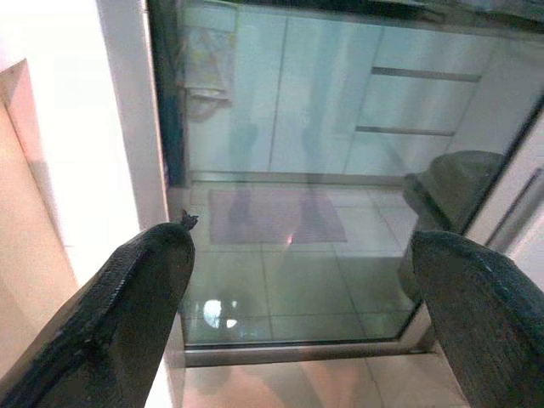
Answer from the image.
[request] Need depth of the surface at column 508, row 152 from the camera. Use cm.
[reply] approx. 61.1 cm
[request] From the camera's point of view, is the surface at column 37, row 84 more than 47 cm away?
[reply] nope
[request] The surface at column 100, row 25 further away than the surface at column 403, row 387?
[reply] nope
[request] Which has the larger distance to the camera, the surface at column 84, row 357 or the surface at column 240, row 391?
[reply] the surface at column 240, row 391
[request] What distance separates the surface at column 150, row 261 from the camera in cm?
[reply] approx. 7.4 cm
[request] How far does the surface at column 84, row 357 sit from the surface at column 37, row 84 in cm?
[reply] approx. 28.8 cm
